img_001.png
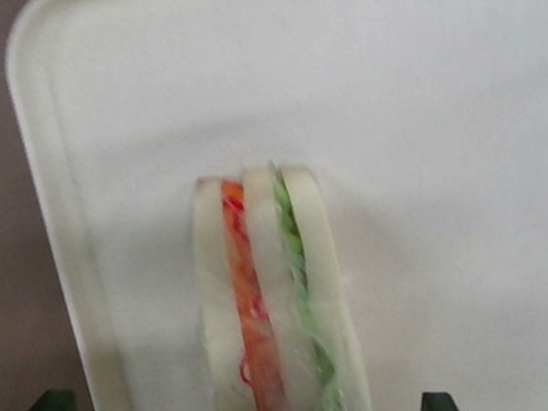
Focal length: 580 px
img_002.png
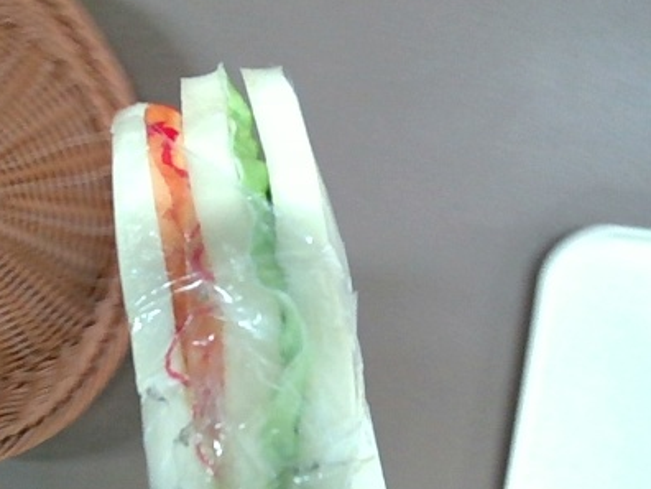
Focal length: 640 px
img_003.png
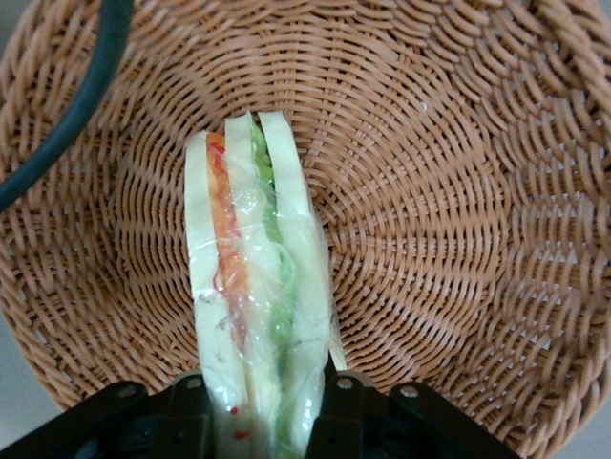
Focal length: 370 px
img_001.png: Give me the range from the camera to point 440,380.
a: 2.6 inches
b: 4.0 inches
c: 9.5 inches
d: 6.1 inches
c: 9.5 inches
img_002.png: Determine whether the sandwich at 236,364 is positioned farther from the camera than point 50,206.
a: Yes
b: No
b: No
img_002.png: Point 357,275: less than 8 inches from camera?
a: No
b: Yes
a: No
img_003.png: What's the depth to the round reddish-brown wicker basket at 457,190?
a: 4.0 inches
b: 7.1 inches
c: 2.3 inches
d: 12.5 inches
b: 7.1 inches
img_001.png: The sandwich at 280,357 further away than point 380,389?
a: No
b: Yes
a: No
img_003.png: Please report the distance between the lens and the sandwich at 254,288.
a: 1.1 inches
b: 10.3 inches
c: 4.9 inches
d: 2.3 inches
c: 4.9 inches
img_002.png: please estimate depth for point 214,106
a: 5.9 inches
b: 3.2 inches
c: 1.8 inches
a: 5.9 inches
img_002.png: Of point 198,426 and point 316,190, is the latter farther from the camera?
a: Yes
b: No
a: Yes
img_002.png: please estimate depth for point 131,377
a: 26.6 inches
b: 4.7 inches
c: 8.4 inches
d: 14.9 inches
d: 14.9 inches
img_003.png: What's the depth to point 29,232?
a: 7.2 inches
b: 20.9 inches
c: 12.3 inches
a: 7.2 inches
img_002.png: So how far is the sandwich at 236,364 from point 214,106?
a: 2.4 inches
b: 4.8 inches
a: 2.4 inches
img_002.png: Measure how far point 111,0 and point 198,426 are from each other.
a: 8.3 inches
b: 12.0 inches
b: 12.0 inches
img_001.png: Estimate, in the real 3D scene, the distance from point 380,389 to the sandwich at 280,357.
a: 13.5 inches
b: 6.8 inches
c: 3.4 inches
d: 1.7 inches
c: 3.4 inches
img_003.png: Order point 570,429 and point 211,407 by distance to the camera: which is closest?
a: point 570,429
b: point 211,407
b: point 211,407
